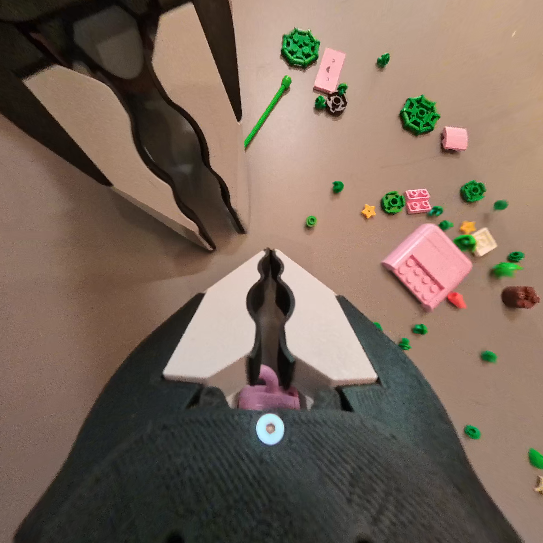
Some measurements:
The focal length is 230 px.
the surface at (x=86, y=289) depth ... 6.0 inches
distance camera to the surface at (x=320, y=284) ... 4.0 inches
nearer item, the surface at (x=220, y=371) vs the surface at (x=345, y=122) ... the surface at (x=220, y=371)
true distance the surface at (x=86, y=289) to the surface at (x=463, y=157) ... 11.4 inches
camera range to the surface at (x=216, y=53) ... 3.8 inches
